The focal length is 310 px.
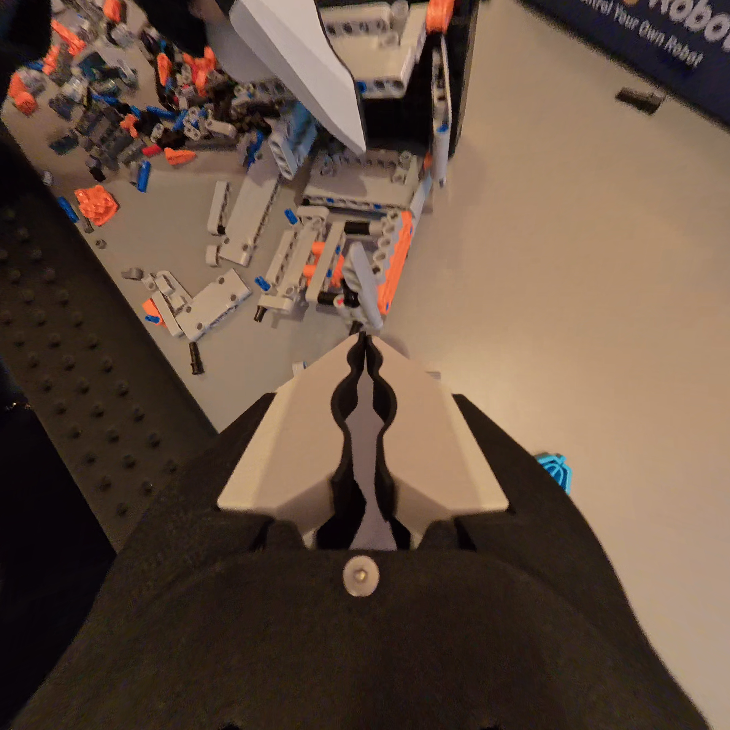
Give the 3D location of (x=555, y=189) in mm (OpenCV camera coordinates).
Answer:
(117, -108, 189)

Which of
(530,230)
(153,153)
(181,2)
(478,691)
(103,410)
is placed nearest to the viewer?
(478,691)

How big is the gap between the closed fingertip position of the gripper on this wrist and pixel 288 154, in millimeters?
108

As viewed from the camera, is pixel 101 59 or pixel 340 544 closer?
pixel 340 544

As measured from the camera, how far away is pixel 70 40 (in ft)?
0.818

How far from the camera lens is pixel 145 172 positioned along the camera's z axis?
23.8 centimetres

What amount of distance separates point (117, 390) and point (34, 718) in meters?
0.217

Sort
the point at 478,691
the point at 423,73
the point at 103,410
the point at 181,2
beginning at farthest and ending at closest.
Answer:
the point at 103,410, the point at 423,73, the point at 181,2, the point at 478,691

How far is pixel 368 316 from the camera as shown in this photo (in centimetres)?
16.4

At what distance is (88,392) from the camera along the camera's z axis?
0.705 ft

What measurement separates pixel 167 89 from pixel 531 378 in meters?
0.342

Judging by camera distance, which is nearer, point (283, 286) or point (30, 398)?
point (283, 286)

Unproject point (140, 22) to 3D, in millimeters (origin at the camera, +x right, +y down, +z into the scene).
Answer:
(-186, -284, 254)

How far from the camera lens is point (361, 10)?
0.133 metres

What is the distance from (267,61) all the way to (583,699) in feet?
0.608

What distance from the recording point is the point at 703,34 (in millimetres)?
152

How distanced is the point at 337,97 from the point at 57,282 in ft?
0.805

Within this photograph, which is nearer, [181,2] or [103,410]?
[181,2]

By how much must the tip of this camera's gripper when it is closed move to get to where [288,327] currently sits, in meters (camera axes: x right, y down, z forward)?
(-0.054, -0.011, 0.061)

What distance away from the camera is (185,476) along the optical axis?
0.069 m

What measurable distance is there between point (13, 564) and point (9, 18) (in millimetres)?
327

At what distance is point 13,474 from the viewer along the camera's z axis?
22.8cm

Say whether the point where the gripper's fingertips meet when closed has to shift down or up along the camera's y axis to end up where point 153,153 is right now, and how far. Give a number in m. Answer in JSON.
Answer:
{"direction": "up", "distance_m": 0.153}

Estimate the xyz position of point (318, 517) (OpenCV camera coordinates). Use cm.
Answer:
(-1.1, 3.6, 7.2)

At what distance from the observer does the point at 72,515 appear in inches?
10.06

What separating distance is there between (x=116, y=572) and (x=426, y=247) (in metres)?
0.204

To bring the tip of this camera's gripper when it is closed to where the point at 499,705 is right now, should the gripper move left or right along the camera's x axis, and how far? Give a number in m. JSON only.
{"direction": "right", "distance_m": 0.016}
